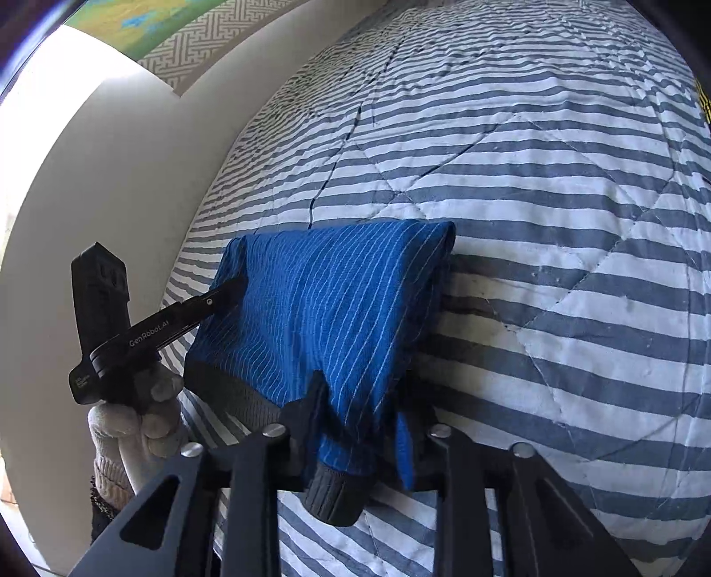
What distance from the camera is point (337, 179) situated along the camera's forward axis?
0.684ft

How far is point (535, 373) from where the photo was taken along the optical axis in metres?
0.088

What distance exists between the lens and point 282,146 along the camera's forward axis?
1.061 feet

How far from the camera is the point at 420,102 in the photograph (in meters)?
0.184

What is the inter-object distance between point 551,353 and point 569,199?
0.252 feet

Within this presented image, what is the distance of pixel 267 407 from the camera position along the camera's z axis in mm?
147

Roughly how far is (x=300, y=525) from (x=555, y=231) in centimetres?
20.8

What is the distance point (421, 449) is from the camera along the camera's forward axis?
0.072 metres

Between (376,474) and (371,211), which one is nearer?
(376,474)

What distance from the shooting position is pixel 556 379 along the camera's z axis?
0.082 m

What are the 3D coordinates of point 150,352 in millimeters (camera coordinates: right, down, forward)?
(-154, 33, 160)

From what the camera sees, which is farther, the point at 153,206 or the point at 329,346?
the point at 153,206

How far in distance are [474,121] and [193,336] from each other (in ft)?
1.149

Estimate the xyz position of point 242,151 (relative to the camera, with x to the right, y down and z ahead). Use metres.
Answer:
(-0.236, -0.322, 0.462)

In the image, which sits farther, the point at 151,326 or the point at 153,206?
the point at 153,206

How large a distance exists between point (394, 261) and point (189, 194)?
577 millimetres

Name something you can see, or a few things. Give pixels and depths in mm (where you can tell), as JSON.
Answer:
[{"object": "white wall", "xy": [111, 178]}, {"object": "grey ribbed cuff", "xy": [333, 493], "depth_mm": 97}, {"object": "blue garment", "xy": [329, 302], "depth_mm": 116}]

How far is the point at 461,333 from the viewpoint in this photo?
11.2 cm
